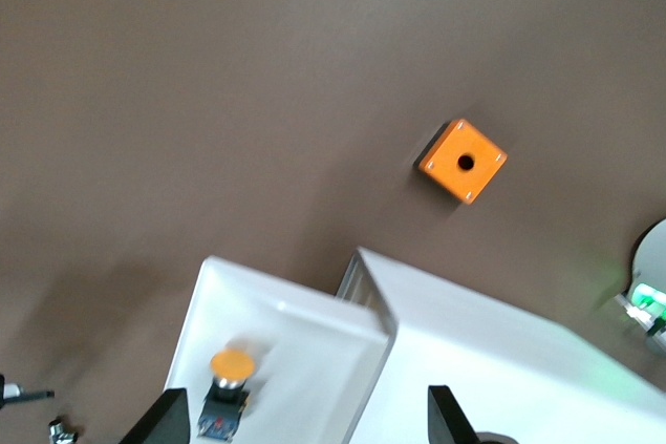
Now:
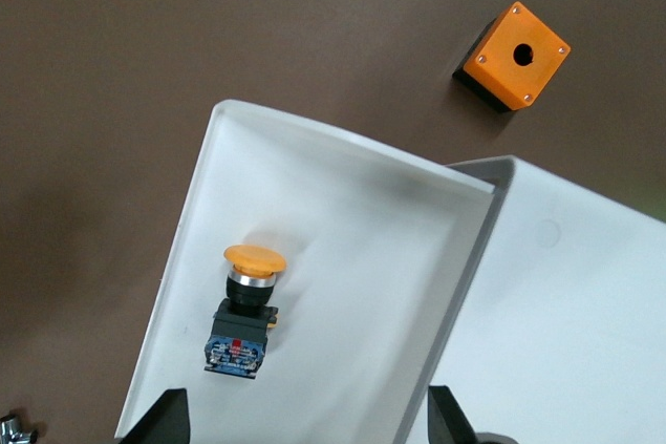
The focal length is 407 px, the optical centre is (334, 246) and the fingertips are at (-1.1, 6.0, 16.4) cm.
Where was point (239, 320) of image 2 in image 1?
[220, 405]
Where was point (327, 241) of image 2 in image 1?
[285, 347]
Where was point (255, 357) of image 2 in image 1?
[231, 429]
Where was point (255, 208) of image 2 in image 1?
[233, 325]
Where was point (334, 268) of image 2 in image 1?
[289, 364]
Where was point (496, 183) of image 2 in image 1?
[390, 334]
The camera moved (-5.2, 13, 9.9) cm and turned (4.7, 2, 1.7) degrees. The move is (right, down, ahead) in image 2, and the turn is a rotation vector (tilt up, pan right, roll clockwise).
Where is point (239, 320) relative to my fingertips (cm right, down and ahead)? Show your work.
In image 1: (220, 405)
Lens distortion: small
With the camera's turn undone = (220, 405) rotated by (-4.7, -2, -1.7) degrees = (205, 451)
Shift in y = 451 - 320 = 131 px
Pixels from centre = 451 - 246 = 205 px
Depth = (focal length × move down - pixels from centre × move ahead) / shift = (407 × 13 - 205 × 9.9) / 131 = (5291 - 2029.5) / 131 = 3261.5 / 131 = 24.9 cm
Right of the camera = (x - centre x) × depth / focal length = (239 - 334) × 24.9 / 407 = -5.8 cm
Down from the camera = (y - centre y) × depth / focal length = (320 - 246) × 24.9 / 407 = 4.5 cm
From the fingertips = (right, down, depth) - fingertips = (-5.8, 4.5, 24.9) - (-1.1, 6.0, 16.4) = (-4.7, -1.5, 8.5) cm
Between the fingers? no
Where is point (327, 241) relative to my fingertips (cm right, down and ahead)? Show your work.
In image 1: (285, 347)
Lens distortion: small
With the camera's turn undone = (285, 347) rotated by (-4.7, -2, -1.7) degrees = (273, 386)
Shift in y = 386 - 241 = 145 px
Pixels from centre = 386 - 246 = 140 px
Depth = (focal length × move down - pixels from centre × move ahead) / shift = (407 × 13 - 140 × 9.9) / 145 = (5291 - 1386) / 145 = 3905 / 145 = 26.9 cm
Right of the camera = (x - centre x) × depth / focal length = (327 - 334) × 26.9 / 407 = -0.5 cm
Down from the camera = (y - centre y) × depth / focal length = (241 - 246) × 26.9 / 407 = -0.3 cm
From the fingertips = (right, down, depth) - fingertips = (-0.5, -0.3, 26.9) - (-1.1, 6.0, 16.4) = (0.6, -6.3, 10.5) cm
Between the fingers? no
